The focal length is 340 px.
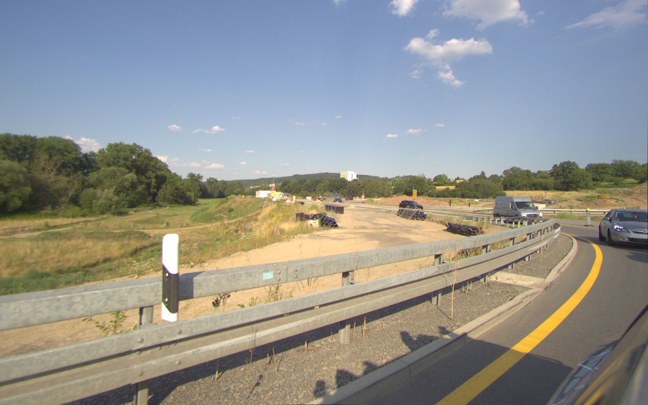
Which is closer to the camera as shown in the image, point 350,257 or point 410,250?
point 350,257

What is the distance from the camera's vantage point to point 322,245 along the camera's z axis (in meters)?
16.9

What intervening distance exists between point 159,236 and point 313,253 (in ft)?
197

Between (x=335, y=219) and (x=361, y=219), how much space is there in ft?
13.5

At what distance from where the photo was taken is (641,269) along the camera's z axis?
7.84 meters

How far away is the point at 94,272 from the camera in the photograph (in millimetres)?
37282

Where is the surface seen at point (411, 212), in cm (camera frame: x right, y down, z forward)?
(1217, 181, 4453)

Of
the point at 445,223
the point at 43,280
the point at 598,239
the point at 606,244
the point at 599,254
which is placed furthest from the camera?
the point at 445,223

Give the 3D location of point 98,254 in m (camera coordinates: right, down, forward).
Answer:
(-30.06, 7.32, 45.55)

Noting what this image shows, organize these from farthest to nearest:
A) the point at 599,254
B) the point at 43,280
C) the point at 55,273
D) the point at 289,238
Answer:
the point at 55,273 > the point at 43,280 > the point at 289,238 > the point at 599,254

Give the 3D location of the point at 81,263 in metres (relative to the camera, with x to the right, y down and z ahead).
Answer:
(-27.63, 7.21, 38.87)

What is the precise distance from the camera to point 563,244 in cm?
1254

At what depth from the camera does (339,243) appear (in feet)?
59.5

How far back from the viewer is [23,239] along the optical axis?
59.7m

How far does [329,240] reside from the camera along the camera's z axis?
19788 millimetres

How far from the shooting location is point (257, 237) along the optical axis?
2158 cm

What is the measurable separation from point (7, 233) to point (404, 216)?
79.4 metres

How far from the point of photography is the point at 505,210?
113ft

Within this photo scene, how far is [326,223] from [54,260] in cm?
3561

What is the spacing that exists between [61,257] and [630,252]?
54077 millimetres

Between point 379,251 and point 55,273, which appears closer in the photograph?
point 379,251

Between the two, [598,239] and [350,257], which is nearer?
[350,257]

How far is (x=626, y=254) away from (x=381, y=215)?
115 ft
